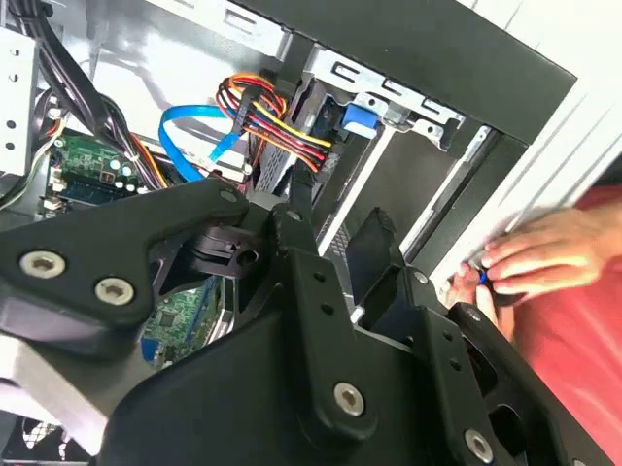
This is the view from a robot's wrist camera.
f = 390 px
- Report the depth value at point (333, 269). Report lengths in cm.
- 9.5 centimetres
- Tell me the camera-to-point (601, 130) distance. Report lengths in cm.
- 40.8 centimetres
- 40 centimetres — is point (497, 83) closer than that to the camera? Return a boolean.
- True
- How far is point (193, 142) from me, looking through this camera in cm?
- 34.2 centimetres
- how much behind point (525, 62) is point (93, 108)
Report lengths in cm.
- 3.1 centimetres
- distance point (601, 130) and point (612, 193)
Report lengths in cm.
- 21.3 centimetres
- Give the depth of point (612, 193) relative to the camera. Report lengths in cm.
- 56.3 centimetres
